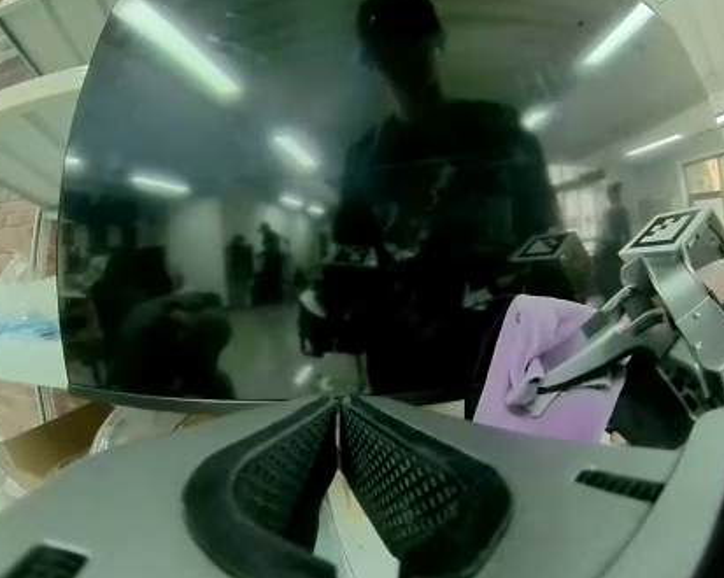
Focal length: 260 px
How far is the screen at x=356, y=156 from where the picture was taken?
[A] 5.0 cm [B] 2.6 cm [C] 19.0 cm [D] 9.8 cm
C
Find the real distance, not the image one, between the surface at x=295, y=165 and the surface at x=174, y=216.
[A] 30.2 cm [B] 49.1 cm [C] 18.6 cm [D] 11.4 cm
D
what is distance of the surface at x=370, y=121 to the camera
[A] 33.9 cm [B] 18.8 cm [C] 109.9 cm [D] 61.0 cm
B
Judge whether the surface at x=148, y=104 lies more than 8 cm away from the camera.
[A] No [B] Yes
B
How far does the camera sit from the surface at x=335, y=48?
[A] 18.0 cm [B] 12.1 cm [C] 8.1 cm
A
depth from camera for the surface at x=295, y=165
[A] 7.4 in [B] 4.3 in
A
